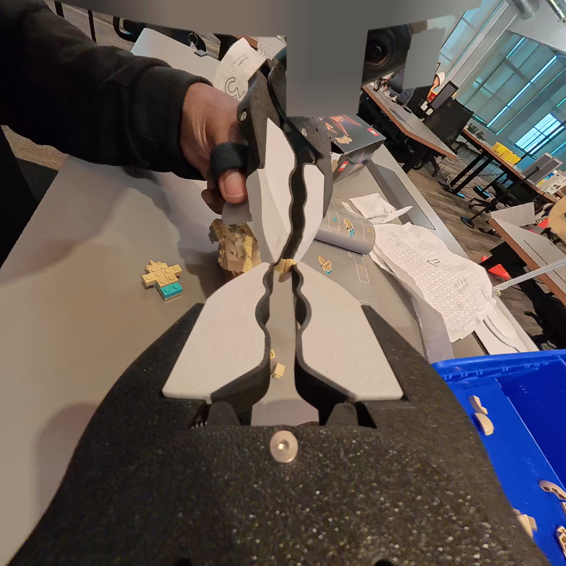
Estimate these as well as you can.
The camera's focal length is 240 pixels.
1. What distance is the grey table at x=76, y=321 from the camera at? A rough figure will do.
Close to 18 cm.
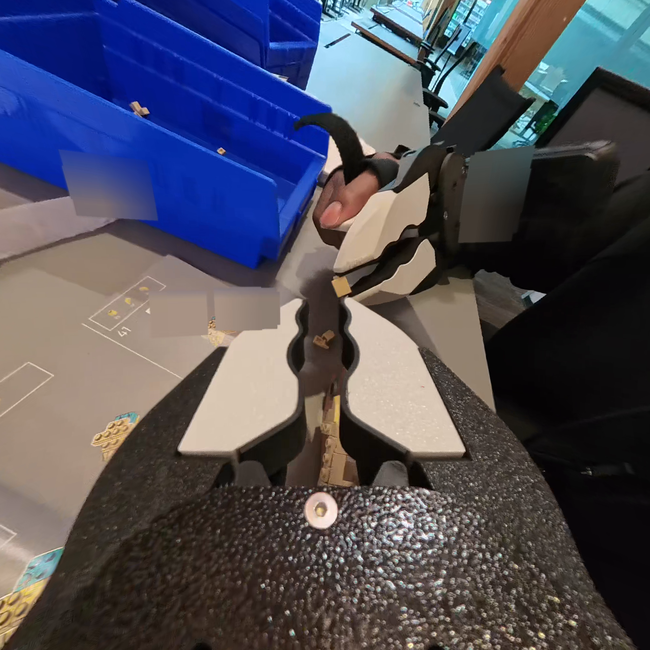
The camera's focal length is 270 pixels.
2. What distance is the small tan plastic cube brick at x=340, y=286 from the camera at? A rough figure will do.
Close to 15 cm.
